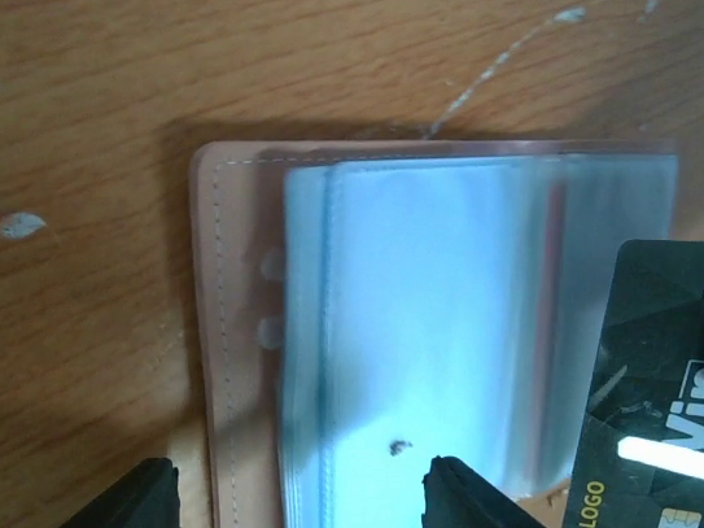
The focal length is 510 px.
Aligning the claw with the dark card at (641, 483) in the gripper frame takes 86 mm right and 22 mm down.
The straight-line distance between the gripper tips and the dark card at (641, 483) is 92 mm.
